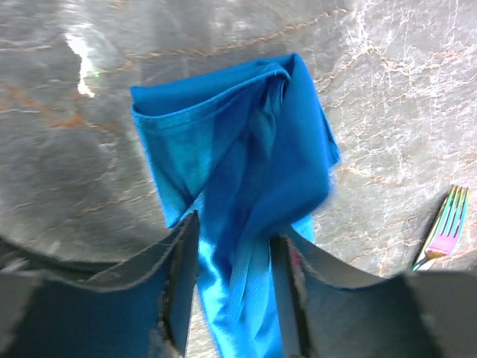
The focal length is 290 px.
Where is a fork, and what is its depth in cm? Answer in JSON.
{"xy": [441, 242], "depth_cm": 22.6}
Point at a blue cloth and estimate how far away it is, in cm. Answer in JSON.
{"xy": [241, 148], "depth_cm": 16.1}
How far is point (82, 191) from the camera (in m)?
0.16
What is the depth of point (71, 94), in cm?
13.4
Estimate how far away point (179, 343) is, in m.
0.10
